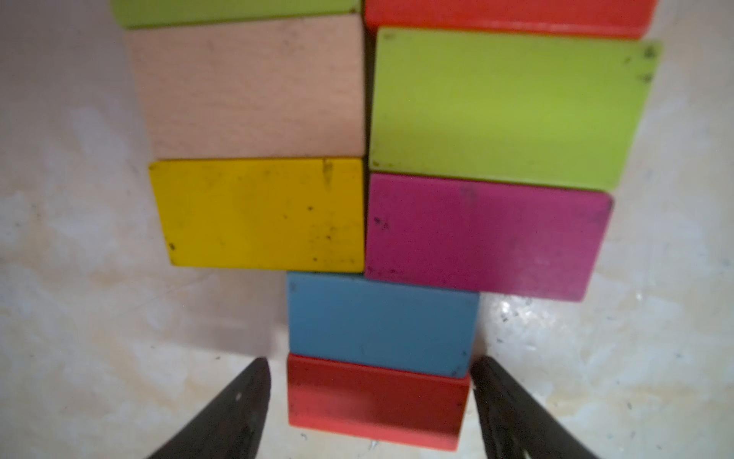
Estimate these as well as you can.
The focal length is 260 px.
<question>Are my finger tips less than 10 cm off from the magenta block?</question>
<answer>Yes</answer>
